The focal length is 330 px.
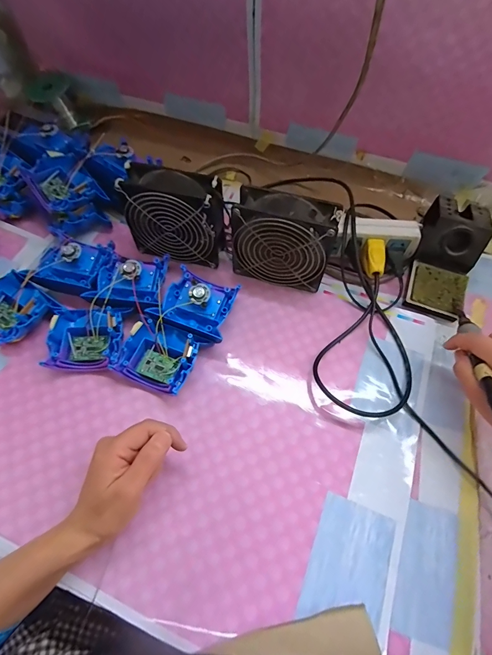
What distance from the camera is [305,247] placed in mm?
383

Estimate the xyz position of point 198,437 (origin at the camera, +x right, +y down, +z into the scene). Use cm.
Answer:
(-5.1, 11.9, 36.2)

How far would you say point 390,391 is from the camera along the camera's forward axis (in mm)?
388

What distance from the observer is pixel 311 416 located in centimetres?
37.4

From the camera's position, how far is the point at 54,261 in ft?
1.415

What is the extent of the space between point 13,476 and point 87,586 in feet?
0.423

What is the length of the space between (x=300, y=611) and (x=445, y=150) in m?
0.590

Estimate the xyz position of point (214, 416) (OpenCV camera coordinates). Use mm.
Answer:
(-35, 100, 373)

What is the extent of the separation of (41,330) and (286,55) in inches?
18.55

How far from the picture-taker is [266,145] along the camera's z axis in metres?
0.565

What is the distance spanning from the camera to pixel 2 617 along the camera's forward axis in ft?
0.857

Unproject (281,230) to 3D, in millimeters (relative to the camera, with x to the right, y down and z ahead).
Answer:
(39, -109, 376)

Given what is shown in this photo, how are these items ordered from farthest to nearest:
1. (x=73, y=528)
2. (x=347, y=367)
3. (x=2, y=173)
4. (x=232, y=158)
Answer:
(x=232, y=158) > (x=2, y=173) > (x=347, y=367) > (x=73, y=528)

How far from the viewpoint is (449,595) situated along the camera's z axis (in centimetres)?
29.9

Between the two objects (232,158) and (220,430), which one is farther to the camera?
(232,158)

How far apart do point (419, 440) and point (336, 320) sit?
0.165 metres

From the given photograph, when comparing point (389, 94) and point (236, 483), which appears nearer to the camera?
point (236, 483)

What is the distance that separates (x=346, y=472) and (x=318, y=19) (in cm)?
51.5

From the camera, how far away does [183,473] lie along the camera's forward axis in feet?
1.133

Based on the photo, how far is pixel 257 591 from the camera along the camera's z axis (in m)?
0.299

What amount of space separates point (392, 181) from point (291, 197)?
0.265m

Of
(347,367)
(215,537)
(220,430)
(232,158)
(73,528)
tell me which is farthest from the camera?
(232,158)

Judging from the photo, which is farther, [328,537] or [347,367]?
[347,367]
